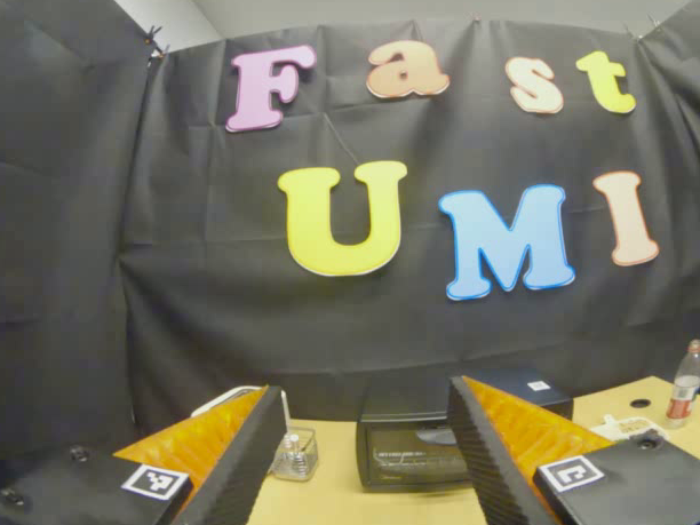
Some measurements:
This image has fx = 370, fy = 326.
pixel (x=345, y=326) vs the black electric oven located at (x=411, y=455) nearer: the black electric oven located at (x=411, y=455)
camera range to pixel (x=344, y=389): 938 mm
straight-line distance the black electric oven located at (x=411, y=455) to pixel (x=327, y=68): 1297 mm
